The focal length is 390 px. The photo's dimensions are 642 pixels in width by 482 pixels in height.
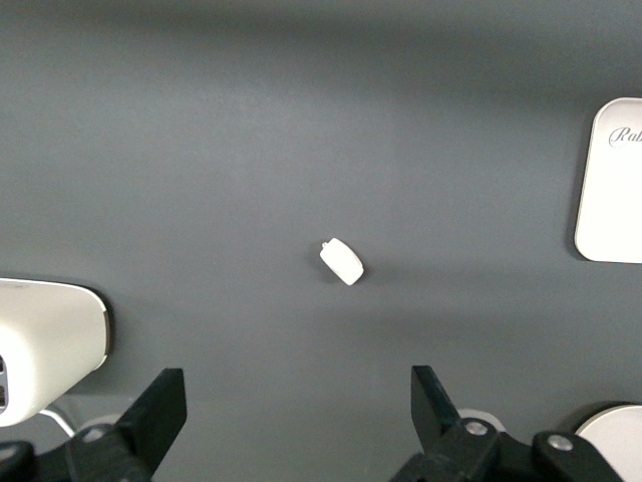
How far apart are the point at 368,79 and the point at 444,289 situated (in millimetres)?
315

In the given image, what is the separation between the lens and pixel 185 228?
56.3 cm

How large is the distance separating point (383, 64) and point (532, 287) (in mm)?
381

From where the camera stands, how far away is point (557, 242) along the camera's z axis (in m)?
0.555

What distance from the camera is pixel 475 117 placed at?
530 mm

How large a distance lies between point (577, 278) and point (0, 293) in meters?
0.803

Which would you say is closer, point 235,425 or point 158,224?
point 158,224

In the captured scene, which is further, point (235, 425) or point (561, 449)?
point (235, 425)

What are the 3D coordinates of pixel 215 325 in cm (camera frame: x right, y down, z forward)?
(-16.5, 12.1, 58.6)

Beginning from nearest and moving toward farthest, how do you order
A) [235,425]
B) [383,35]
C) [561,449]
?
1. [561,449]
2. [383,35]
3. [235,425]

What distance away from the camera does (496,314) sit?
1.882ft

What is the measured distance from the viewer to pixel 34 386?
0.444 metres

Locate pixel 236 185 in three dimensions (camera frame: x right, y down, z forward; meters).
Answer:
(-0.125, -0.085, 0.552)

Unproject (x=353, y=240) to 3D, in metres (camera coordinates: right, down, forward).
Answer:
(0.042, -0.007, 0.562)

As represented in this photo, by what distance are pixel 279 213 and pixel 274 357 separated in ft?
0.723

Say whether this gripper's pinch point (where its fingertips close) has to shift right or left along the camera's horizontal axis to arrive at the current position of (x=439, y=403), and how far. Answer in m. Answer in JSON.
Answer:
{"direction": "right", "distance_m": 0.046}

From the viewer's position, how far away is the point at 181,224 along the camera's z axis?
0.562m

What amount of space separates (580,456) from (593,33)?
0.607 metres

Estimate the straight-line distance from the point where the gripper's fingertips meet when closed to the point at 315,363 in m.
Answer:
0.444

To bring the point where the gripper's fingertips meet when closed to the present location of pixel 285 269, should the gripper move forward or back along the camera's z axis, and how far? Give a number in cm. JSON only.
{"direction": "forward", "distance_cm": 40.6}

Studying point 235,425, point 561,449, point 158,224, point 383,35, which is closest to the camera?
point 561,449

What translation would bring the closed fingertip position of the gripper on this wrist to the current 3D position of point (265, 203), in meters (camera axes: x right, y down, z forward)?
(-0.074, -0.122, 0.391)

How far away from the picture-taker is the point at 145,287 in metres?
0.579

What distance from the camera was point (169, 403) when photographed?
13.6 cm

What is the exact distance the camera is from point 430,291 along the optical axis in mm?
571

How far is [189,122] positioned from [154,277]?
0.759 ft
